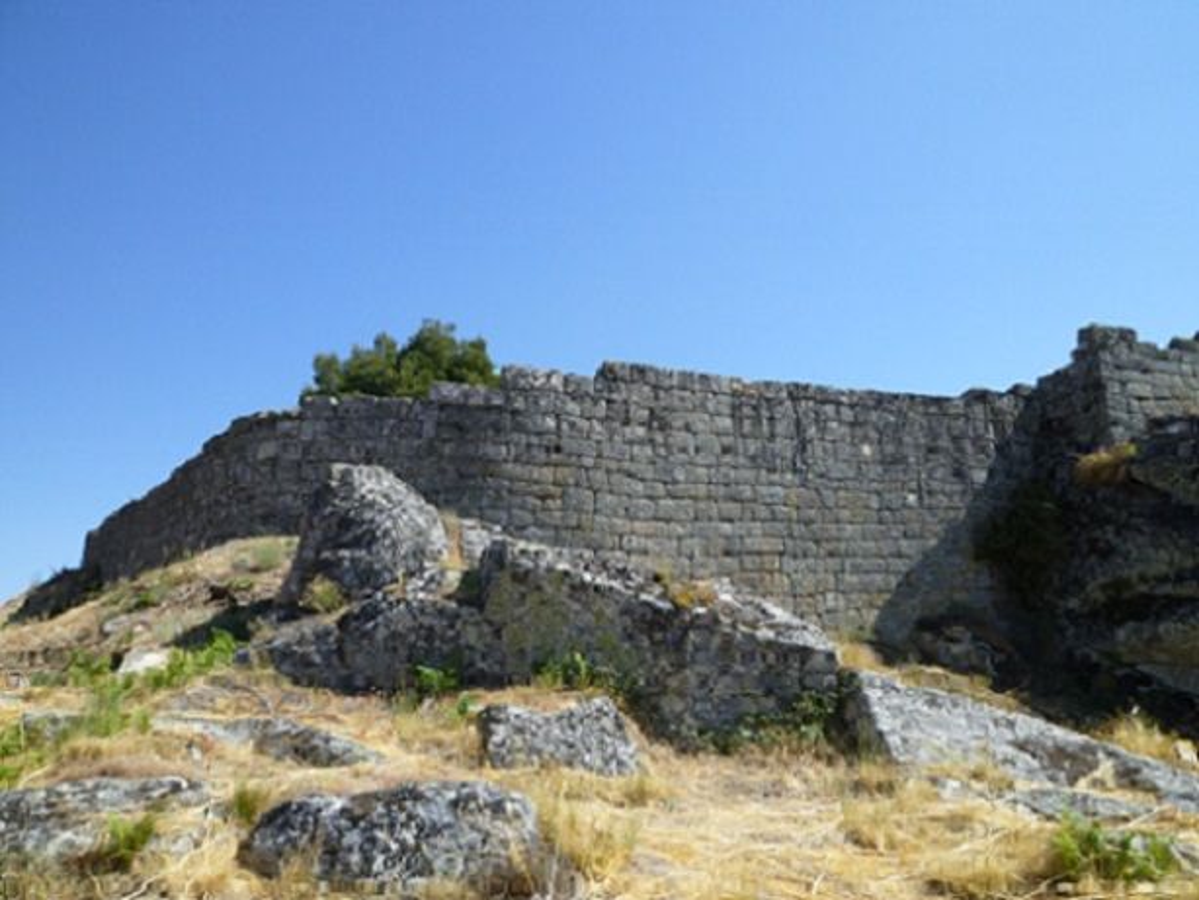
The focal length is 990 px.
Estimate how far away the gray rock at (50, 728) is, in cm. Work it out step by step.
Opposite edges: (19, 723), (80, 723)
Real span ~ 34.7 cm
Span in pixels = 80 - 19 = 61 px
Depth = focal length * real span / span in pixels = 990 * 34.7 / 61 = 563.2 cm
